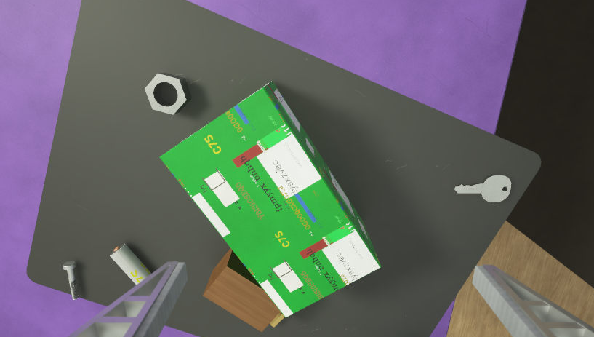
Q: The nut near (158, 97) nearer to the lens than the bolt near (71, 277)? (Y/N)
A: Y
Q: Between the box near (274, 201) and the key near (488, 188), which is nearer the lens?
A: box
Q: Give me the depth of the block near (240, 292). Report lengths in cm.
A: 26.4
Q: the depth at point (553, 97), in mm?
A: 668
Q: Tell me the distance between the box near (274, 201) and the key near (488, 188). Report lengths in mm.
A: 177
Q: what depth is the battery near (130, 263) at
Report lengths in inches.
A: 11.1
